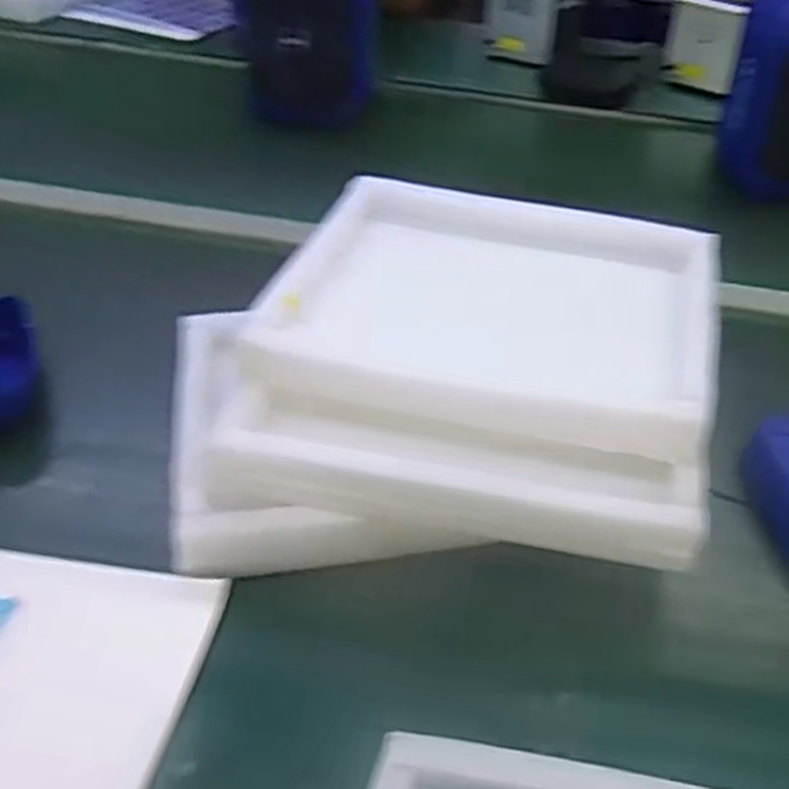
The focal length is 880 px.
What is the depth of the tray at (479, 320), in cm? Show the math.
Opposite edges: (266, 286), (716, 360)
Actual size ≈ 39.3 cm
Size in pixels = √((716 - 266)² + (360 - 286)²) = 456 px
Distance from the camera = focal length × actual size / size in pixels = 880 × 39.3 / 456 = 75.8 cm
